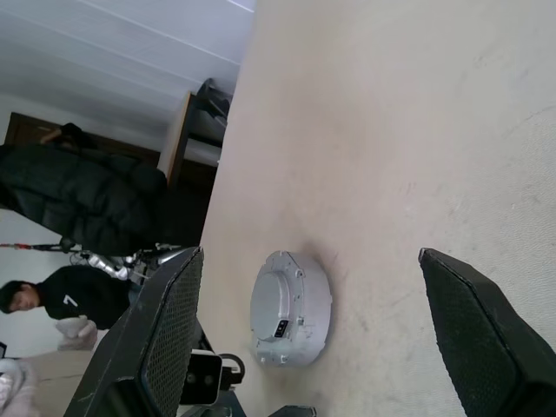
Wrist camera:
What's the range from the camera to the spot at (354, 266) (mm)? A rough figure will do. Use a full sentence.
The z-distance from the camera to the spot at (354, 266) is 231mm.

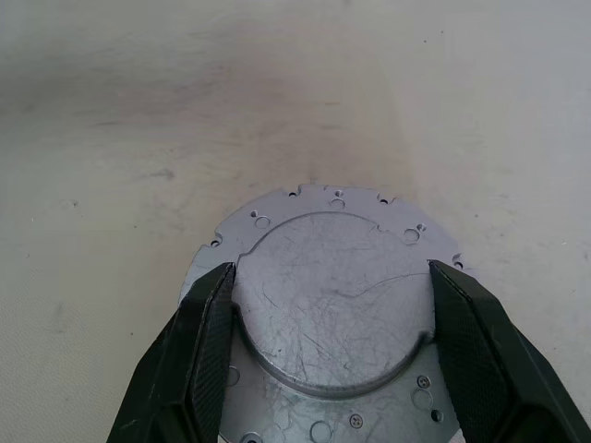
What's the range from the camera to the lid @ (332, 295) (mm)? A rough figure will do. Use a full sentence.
The z-distance from the camera to the lid @ (332, 295) is 97mm.

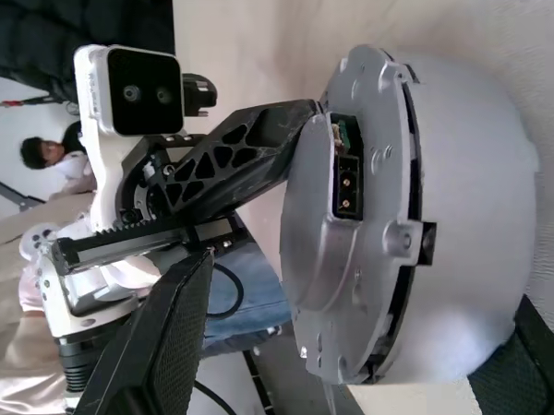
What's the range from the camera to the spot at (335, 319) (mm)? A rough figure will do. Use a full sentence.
The z-distance from the camera to the spot at (335, 319) is 89mm.

